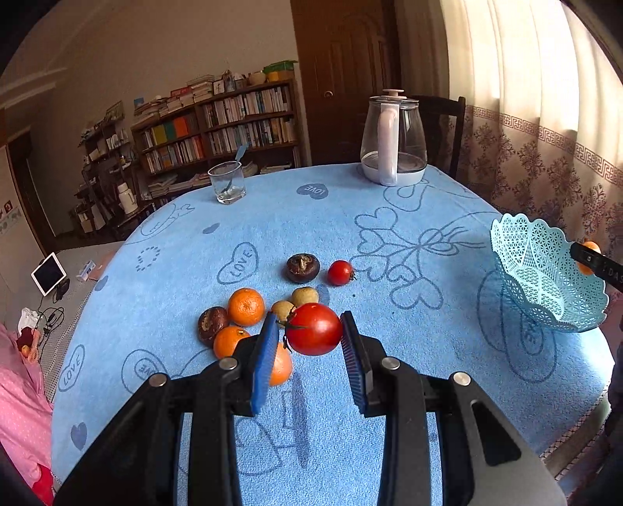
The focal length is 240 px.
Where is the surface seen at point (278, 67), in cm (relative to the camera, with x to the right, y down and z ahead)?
(-23.1, -142.3, 138.4)

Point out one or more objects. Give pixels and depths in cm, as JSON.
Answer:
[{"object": "white handle", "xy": [393, 141], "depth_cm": 40.4}, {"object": "small tomato", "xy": [340, 273], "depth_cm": 26.6}, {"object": "spoon", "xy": [241, 153], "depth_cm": 42.5}, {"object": "large red tomato", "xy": [313, 329], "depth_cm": 10.7}]

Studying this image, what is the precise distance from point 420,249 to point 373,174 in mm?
241

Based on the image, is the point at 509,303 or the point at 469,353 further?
the point at 509,303

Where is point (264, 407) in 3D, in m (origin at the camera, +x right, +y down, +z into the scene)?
(-0.037, 0.128, 0.171)

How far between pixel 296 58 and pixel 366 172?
67.92 inches

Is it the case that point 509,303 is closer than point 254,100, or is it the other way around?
point 509,303

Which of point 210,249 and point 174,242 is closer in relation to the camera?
point 210,249

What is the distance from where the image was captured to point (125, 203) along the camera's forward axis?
1.482 m

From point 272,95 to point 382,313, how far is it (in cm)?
188.7

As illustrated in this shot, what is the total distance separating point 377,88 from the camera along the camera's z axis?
1581 millimetres

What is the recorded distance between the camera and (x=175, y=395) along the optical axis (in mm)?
61

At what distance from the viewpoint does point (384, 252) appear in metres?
0.308

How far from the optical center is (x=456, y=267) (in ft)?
0.887

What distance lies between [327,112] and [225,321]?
2010 mm

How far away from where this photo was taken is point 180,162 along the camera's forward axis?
192.4 cm

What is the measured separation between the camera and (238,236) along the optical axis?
1.224ft

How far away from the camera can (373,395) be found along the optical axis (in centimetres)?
6.5
